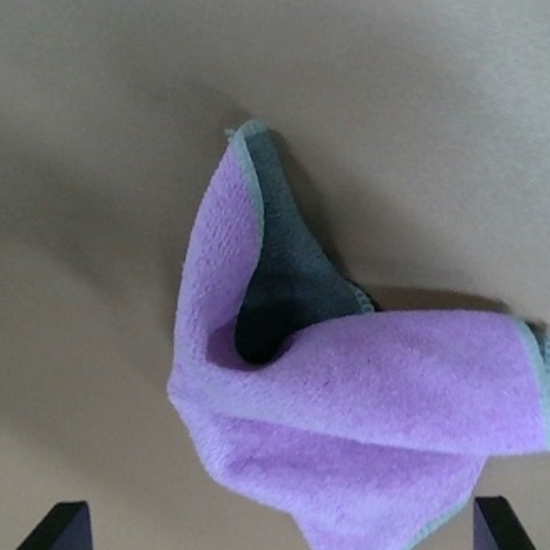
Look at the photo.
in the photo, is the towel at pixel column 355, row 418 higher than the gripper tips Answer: Yes.
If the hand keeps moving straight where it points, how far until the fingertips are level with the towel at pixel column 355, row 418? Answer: Looks like 5.4 centimeters.
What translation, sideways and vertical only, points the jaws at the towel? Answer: Needs 2.0 centimeters right and 0.4 centimeters up to point at the towel.
